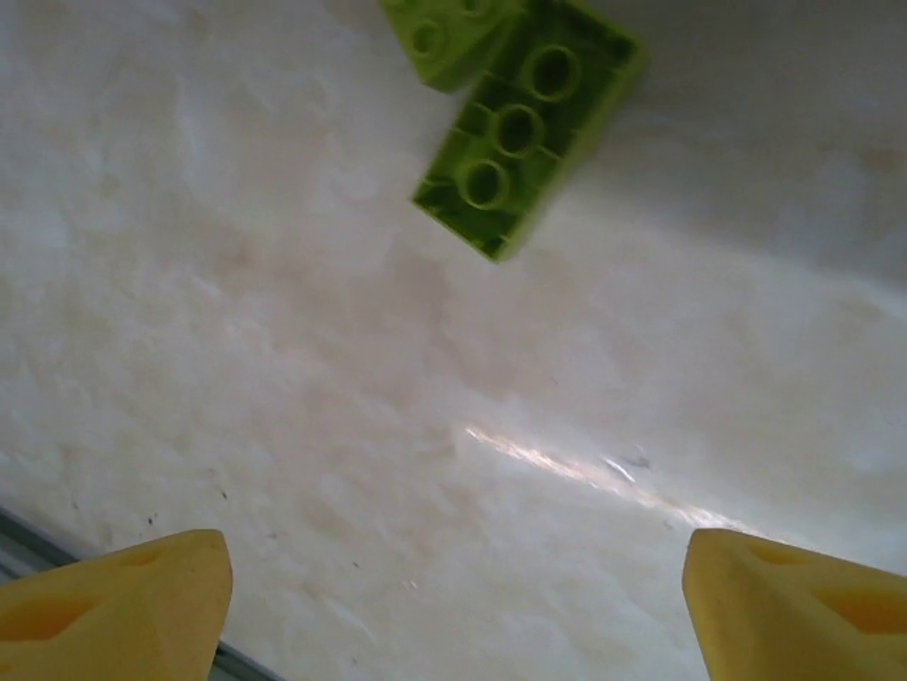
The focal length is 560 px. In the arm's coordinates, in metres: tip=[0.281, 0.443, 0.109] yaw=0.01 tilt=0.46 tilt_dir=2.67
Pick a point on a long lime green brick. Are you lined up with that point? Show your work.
Long lime green brick: pixel (564, 64)
Where the gripper would land: (574, 391)
Offset right in the image ~ -0.002 m
Offset up in the image ~ 0.091 m
Image right, in the arm's axes = (cos(yaw), sin(yaw)) = (cos(0.01), sin(0.01)) = (1.000, 0.010)
Image up, in the arm's axes = (-sin(yaw), cos(yaw)) = (-0.010, 1.000)
Move = offset right * image right + offset up * image up = -0.002 * (1.000, 0.010) + 0.091 * (-0.010, 1.000) = (-0.003, 0.091) m
Target = tip + move = (0.281, 0.443) + (-0.003, 0.091) = (0.278, 0.534) m
Length of the move = sqrt((-0.003)**2 + 0.091**2) = 0.091 m
Lined up (within 0.02 m)? 0.091 >= 0.02, so no
